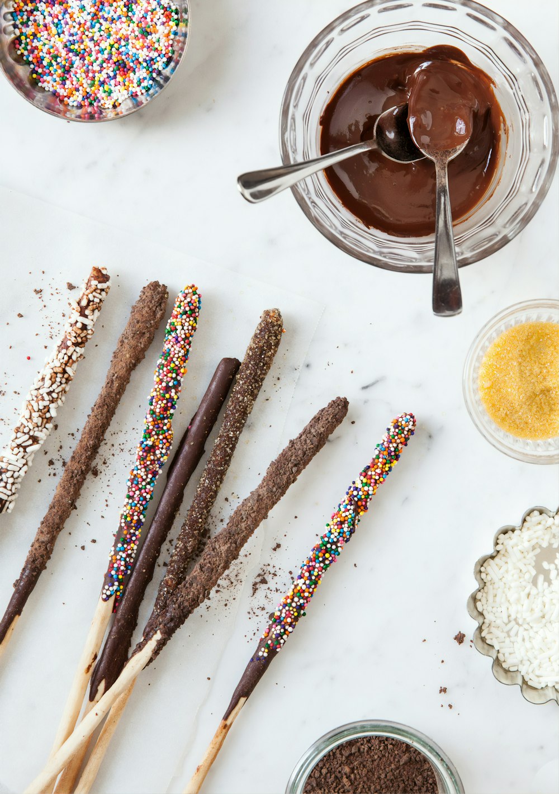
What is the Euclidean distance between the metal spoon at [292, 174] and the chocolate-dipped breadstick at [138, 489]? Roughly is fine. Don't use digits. one hundred seventy-five millimetres
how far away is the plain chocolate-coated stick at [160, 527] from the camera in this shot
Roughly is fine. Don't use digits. four hundred ninety-two millimetres
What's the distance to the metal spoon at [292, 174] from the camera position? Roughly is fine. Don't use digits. four hundred ten millimetres
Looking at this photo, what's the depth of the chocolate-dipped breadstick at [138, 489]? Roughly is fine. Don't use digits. four hundred eighty-nine millimetres
